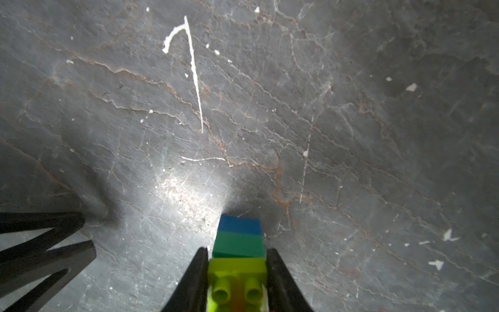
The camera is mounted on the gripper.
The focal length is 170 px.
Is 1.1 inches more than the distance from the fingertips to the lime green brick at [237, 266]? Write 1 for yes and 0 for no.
1

